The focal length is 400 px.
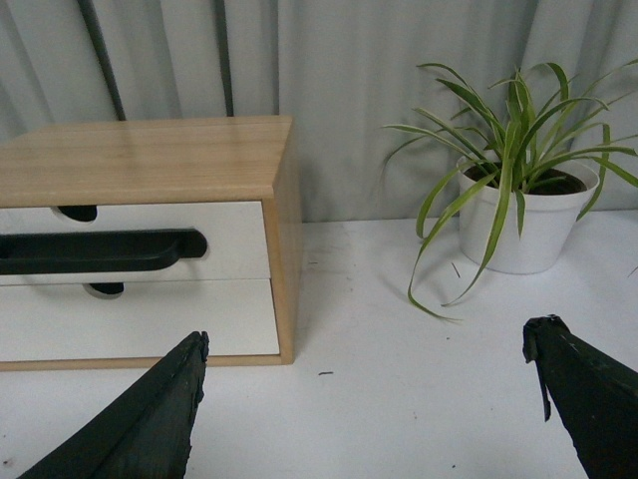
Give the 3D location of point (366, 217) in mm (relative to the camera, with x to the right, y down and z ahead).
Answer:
(85, -50, 726)

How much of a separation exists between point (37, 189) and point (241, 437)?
286 mm

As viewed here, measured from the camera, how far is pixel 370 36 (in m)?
0.55

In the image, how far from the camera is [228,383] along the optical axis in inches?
16.54

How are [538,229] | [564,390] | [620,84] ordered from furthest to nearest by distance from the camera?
[620,84], [538,229], [564,390]

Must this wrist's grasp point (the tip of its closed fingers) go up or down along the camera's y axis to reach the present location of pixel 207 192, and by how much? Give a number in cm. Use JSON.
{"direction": "up", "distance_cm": 6.6}

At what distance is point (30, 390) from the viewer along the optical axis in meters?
0.42

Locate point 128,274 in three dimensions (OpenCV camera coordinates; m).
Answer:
(-0.178, 0.028, 0.366)

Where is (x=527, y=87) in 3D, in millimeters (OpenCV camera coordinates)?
(303, -228, 572)

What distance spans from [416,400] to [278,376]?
0.474 feet

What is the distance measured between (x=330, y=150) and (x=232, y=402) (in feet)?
1.35

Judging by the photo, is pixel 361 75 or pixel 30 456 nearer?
pixel 30 456

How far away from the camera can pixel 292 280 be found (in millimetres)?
452

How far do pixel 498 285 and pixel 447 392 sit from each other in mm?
211

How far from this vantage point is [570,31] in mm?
531

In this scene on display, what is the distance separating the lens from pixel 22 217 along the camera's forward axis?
341 mm

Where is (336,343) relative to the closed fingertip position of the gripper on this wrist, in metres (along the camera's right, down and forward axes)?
(0.012, 0.094, 0.365)

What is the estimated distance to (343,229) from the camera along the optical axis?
0.71 m

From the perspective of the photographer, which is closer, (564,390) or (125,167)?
(564,390)

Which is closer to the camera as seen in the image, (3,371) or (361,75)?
(3,371)

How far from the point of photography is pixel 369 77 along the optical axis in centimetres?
58.2

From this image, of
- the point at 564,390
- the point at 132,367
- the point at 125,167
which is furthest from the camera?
the point at 132,367

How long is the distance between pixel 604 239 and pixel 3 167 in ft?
2.72

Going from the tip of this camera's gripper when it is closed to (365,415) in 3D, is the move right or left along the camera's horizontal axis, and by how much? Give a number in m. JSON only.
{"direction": "right", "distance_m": 0.036}

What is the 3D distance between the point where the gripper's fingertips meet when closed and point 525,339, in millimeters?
47

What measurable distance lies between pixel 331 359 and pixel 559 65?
20.20 inches

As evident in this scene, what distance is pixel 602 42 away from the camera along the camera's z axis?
21.67 inches
